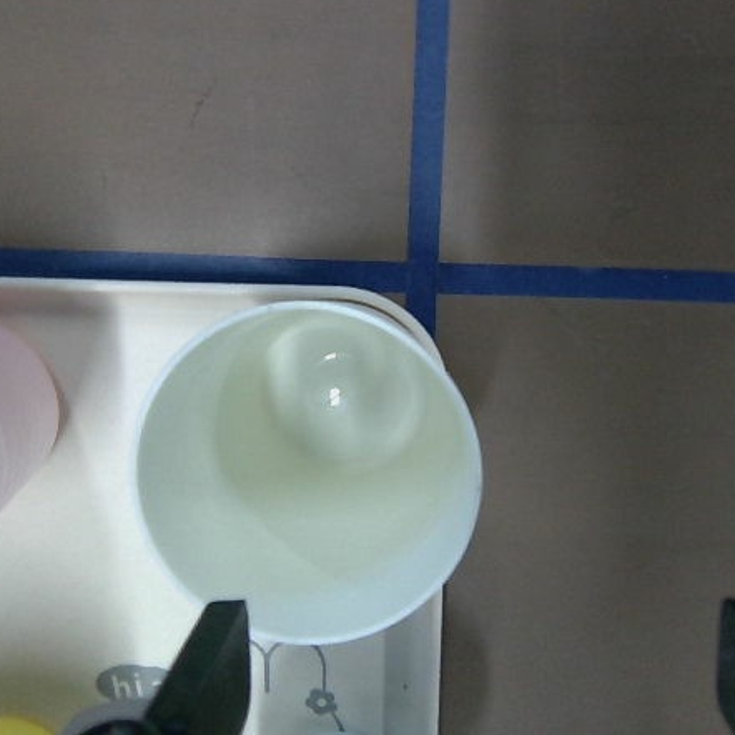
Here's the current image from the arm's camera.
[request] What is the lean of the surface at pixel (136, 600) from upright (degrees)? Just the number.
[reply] 90
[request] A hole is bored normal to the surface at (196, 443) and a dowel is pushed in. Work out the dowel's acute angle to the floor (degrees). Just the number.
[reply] 7
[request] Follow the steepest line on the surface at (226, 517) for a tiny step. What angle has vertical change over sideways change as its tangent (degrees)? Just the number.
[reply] 84
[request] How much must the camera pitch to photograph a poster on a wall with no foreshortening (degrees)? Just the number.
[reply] 77
